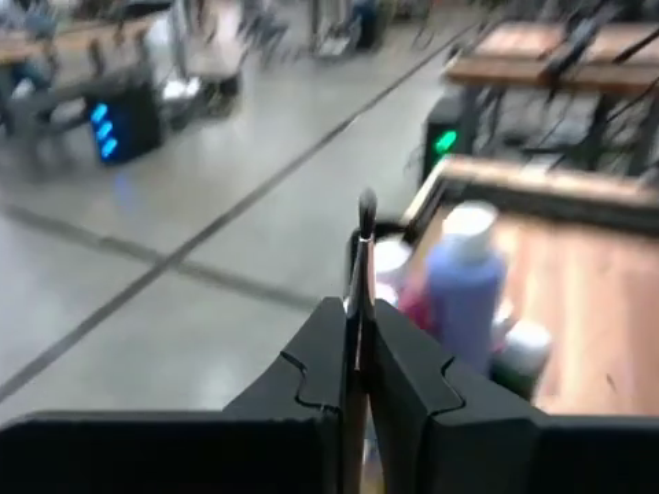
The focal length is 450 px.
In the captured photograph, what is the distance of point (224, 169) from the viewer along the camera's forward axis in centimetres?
306.4

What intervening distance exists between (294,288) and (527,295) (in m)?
1.469

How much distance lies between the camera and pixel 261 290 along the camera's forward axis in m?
1.934

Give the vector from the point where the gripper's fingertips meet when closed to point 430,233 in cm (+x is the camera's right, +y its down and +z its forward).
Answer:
(13.8, -3.9, 53.4)

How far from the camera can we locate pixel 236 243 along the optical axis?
7.420ft

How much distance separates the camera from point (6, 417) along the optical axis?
4.590 feet

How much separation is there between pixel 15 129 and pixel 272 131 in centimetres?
182.1

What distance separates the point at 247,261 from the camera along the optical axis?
2.125 m

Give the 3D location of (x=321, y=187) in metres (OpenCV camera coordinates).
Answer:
(-0.050, -0.371, 2.778)

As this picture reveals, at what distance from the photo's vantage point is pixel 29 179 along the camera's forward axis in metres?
3.049

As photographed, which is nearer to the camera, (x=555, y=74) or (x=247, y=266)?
(x=555, y=74)

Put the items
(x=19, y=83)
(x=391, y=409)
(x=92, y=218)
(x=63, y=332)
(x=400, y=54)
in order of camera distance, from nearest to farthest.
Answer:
(x=391, y=409) < (x=63, y=332) < (x=92, y=218) < (x=19, y=83) < (x=400, y=54)

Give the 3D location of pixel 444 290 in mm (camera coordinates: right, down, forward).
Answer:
(73, 28, 285)

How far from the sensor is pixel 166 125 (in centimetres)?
378.9

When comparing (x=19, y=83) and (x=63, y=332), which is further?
(x=19, y=83)

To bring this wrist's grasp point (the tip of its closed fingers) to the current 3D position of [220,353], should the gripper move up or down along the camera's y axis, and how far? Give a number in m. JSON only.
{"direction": "down", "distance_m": 0.372}

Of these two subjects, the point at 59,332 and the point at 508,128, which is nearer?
the point at 59,332

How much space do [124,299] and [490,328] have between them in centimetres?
189.8

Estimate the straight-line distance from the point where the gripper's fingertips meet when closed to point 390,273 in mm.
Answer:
192

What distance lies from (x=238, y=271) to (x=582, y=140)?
200.7cm

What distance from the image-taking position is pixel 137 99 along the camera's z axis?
125.65 inches

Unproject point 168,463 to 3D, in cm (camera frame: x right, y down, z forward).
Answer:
(-1.3, 1.7, 3.5)

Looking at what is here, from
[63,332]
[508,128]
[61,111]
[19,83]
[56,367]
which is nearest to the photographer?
[56,367]

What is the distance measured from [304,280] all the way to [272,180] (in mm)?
1099

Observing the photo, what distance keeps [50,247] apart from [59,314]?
628mm

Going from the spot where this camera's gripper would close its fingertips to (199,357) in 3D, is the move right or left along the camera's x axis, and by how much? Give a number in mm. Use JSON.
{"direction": "left", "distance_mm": 483}

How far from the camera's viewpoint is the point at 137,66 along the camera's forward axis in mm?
3403
